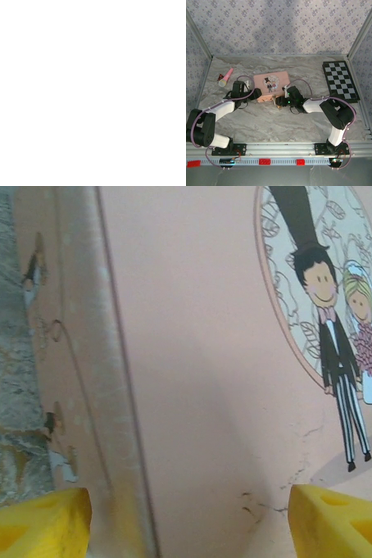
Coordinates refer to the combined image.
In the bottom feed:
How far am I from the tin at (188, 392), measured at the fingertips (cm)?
3.4 centimetres in a straight line.
